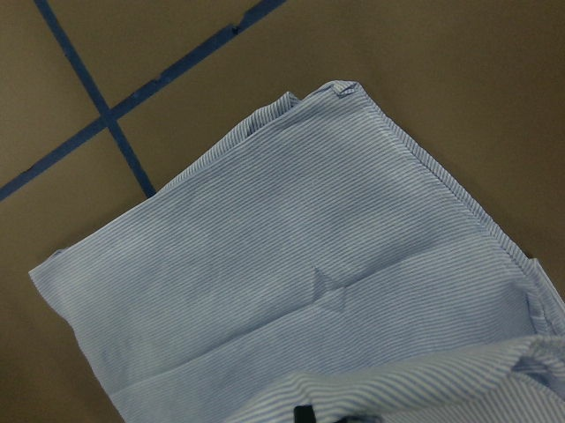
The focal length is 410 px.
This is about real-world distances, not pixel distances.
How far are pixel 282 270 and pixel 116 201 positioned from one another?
0.497 feet

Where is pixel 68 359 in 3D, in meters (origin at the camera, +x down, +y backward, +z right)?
(0.140, -0.379, -0.200)

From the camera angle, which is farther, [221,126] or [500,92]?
[221,126]

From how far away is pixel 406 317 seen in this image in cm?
29.7

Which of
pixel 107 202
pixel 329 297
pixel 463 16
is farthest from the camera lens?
pixel 107 202

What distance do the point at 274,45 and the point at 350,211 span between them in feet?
0.419

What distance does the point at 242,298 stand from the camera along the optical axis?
0.312 metres

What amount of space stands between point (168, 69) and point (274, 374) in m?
0.248

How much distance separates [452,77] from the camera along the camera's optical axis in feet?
0.867

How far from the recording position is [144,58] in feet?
1.018

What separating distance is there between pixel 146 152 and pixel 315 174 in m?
0.137

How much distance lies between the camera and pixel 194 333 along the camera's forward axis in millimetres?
325

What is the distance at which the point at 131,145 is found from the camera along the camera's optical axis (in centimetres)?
32.5

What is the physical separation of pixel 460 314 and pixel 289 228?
135mm

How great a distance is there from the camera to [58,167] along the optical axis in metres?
0.343

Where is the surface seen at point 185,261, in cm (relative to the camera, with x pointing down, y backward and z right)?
(4.0, -31.8, -7.6)

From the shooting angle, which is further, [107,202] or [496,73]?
[107,202]

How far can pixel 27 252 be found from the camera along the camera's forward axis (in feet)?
1.204

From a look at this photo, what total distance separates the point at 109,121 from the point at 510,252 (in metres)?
0.312

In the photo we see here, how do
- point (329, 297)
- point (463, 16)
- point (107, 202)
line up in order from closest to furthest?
point (463, 16), point (329, 297), point (107, 202)

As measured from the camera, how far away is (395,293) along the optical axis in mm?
295

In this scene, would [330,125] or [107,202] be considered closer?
[330,125]

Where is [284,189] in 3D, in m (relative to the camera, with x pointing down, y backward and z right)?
(-0.015, -0.294, 0.001)
